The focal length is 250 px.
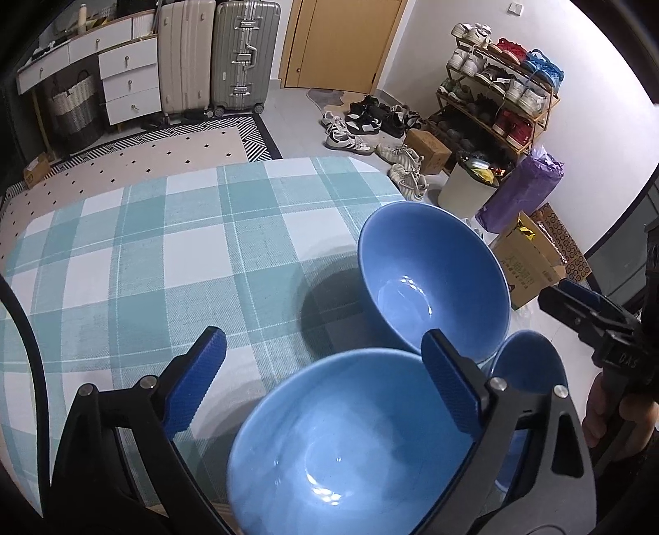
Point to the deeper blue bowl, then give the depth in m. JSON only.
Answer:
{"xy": [432, 288], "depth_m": 0.315}

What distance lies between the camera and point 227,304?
0.877 feet

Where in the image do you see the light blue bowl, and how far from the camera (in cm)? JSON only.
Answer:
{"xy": [350, 445], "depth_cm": 19.3}

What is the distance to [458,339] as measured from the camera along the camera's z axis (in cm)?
25.6

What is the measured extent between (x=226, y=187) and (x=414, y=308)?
12.97 inches

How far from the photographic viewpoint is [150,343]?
0.217 m

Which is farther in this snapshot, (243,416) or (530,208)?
(530,208)

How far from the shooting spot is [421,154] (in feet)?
4.801

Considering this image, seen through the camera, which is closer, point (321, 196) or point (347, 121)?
point (321, 196)

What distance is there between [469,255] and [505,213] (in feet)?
4.396

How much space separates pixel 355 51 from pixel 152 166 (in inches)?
80.82

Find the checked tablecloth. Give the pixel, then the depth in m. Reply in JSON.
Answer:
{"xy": [164, 255], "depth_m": 0.280}

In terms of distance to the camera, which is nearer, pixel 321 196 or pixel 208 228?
pixel 208 228

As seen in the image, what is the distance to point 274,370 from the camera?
0.781 ft

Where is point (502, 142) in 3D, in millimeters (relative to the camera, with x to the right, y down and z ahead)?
(1112, -704, 1142)

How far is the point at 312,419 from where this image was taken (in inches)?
7.45

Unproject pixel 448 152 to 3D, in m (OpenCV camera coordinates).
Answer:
(0.839, -0.693, 1.424)

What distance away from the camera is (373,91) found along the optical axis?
229.4 cm

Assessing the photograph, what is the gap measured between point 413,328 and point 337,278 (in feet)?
0.382

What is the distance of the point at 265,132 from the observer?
4.864ft
